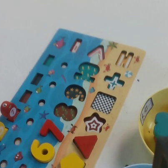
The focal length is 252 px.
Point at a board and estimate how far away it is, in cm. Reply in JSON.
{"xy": [59, 53], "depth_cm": 48.2}
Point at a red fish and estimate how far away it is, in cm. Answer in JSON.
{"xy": [10, 110], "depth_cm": 39.8}
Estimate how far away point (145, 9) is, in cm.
51.1
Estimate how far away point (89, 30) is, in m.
0.504
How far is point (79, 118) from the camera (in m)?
0.400
